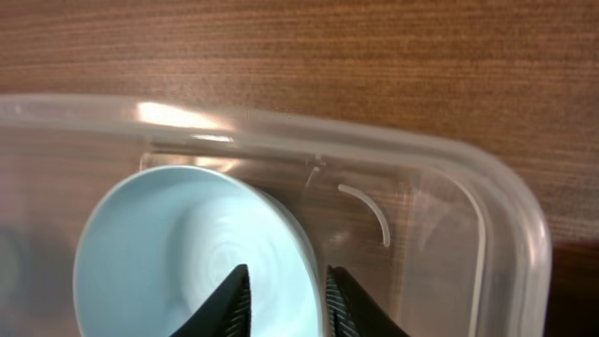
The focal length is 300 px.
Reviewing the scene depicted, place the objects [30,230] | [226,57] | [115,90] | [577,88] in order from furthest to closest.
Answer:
[30,230], [115,90], [226,57], [577,88]

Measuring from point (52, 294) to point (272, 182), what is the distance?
18.7cm

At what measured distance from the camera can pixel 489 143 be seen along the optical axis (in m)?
0.14

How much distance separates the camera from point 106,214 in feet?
0.49

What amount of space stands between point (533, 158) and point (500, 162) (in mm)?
14

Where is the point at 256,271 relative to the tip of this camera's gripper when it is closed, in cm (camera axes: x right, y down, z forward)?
(-2.2, 2.3, 7.4)

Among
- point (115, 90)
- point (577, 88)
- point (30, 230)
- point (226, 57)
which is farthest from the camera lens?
point (30, 230)

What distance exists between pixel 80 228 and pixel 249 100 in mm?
150

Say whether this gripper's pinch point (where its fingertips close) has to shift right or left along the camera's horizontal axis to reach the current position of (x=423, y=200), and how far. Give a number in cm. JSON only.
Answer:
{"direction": "right", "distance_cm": 6.3}

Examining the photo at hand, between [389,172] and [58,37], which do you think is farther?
[58,37]

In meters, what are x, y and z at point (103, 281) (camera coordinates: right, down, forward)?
(-0.099, 0.058, 0.153)

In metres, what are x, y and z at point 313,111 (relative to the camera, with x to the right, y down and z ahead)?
(0.009, -0.030, 0.163)

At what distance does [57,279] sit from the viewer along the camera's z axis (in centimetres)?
21.4

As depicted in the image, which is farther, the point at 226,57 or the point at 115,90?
the point at 115,90

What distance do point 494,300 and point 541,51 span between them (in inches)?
4.66

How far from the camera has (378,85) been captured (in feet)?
0.51

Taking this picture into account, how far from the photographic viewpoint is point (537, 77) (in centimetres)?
13.7

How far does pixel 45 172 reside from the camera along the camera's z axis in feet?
0.70

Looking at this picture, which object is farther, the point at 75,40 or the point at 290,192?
the point at 75,40

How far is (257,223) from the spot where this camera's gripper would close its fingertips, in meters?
0.07

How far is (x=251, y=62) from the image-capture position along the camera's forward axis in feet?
0.56

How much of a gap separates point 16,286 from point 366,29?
0.983ft

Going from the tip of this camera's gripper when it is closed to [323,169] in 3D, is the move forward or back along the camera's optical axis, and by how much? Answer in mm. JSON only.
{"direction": "forward", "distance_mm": 68}

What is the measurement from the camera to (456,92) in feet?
0.48

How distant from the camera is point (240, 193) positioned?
0.549 ft

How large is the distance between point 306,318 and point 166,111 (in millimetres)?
145

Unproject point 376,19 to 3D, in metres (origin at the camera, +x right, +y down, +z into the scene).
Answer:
(0.041, -0.075, 0.154)
